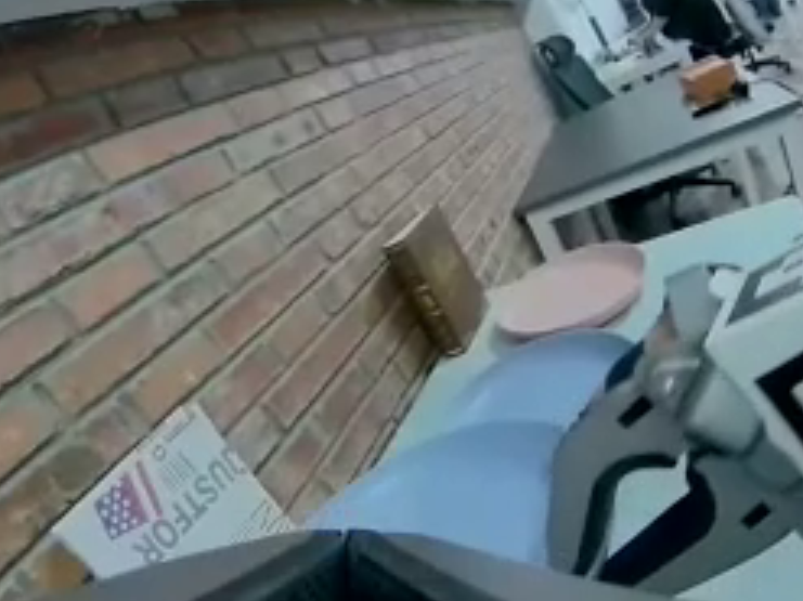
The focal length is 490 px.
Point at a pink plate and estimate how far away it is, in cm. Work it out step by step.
Pixel: (586, 287)
Edge pixels: (500, 308), (642, 273)
Span in the image = sqrt((642 - 500)^2 + (308 - 273)^2) = 146 px
True span ≈ 23.9 cm
Distance = focal length * true span / span in the image = 490 * 23.9 / 146 = 80.2 cm
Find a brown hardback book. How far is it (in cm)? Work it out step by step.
Pixel: (427, 258)
Edge pixels: (410, 227), (469, 339)
Span in the image = sqrt((469 - 410)^2 + (339 - 227)^2) = 127 px
True span ≈ 21.6 cm
Distance = focal length * true span / span in the image = 490 * 21.6 / 127 = 83.3 cm
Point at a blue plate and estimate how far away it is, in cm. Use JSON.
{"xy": [544, 381], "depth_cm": 60.0}
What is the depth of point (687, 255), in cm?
65.8
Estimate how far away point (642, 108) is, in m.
1.591
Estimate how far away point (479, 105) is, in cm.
147.8
